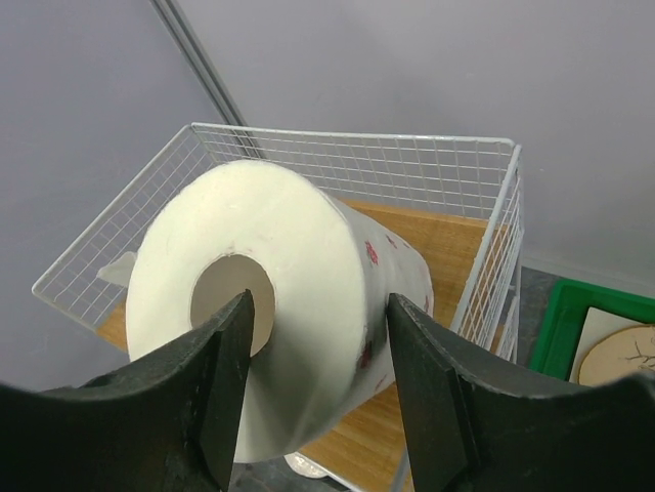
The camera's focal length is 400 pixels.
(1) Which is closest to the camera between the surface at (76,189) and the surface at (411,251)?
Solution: The surface at (411,251)
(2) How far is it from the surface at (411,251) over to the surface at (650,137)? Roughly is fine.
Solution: Roughly 42 centimeters
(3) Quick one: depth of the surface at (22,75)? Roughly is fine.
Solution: Roughly 57 centimeters
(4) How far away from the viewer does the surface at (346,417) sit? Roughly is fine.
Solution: Roughly 23 centimeters
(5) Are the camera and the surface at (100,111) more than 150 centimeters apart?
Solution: No
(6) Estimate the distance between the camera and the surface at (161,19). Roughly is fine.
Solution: Roughly 71 centimeters
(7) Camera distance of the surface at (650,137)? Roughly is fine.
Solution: Roughly 45 centimeters
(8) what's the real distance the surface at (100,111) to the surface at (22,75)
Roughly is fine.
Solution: Roughly 11 centimeters
